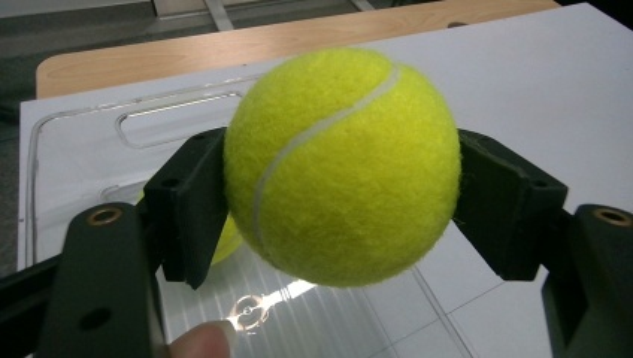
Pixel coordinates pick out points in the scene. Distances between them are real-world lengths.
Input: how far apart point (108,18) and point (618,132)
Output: roughly 190.6 centimeters
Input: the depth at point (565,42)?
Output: roughly 46.4 centimeters
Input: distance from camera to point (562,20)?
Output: roughly 50.6 centimeters
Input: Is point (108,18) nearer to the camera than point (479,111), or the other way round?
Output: point (479,111)
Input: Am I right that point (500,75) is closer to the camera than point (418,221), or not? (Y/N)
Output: N
